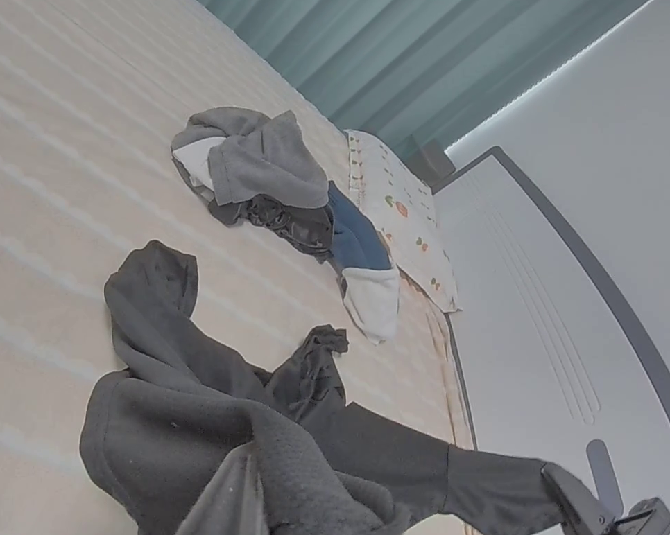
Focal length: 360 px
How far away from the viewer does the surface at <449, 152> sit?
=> It's 67.7 inches away.
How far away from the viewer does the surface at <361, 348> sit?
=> It's 24.8 inches away.
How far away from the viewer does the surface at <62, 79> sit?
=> It's 14.7 inches away.
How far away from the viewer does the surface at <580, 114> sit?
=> It's 47.0 inches away.
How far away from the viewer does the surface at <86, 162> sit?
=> It's 13.8 inches away.
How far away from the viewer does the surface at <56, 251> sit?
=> It's 10.8 inches away.
